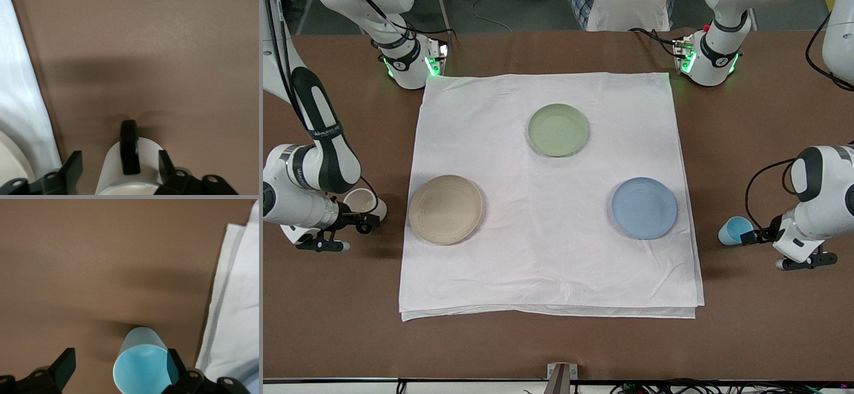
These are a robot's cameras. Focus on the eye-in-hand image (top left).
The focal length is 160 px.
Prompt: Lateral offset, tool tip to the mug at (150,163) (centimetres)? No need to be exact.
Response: Right 3 cm.

